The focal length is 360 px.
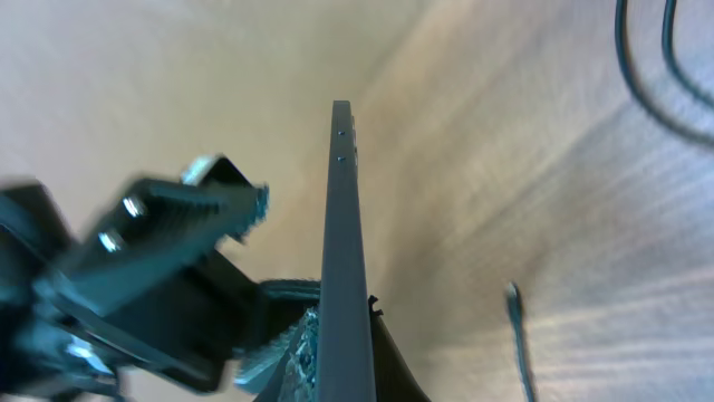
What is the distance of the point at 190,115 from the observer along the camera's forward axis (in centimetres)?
55.4

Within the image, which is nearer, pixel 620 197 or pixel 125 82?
pixel 620 197

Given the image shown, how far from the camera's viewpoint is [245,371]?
0.193 m

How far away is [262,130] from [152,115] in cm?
16.4

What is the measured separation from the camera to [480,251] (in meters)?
0.348

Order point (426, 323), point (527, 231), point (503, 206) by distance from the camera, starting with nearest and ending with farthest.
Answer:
point (527, 231) < point (503, 206) < point (426, 323)

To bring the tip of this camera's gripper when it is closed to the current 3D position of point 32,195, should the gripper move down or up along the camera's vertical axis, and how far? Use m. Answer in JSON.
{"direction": "up", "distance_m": 0.037}

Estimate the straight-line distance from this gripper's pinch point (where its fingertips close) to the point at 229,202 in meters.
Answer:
0.078

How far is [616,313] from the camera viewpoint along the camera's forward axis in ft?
0.807

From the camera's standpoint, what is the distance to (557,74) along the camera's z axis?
30.1 cm

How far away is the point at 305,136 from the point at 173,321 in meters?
0.482

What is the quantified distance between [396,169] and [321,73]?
7.09 inches

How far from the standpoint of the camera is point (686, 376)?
0.213 meters

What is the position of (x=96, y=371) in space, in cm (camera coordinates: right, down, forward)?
(-14.1, 9.4, 19.7)

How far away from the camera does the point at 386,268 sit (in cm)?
46.9

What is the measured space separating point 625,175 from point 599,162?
0.79 inches

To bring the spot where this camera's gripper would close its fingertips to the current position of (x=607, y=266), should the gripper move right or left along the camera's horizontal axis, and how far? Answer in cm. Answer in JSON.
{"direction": "right", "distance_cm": 17.9}

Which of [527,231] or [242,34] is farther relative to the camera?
[242,34]

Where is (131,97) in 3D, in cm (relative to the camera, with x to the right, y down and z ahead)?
(-31.5, -14.4, 50.8)

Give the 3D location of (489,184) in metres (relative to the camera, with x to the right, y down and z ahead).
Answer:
(0.130, -0.014, 0.348)

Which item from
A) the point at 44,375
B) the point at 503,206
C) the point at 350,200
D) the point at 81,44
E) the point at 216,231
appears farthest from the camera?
the point at 81,44

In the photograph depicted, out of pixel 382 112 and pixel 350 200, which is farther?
pixel 382 112

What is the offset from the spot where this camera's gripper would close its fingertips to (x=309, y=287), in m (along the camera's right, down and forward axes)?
(-0.026, 0.017, 0.117)

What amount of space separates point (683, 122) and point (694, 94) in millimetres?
17

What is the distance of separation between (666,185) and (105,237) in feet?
1.038

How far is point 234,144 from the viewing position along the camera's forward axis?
2.041ft

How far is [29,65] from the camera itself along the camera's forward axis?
1.467 feet
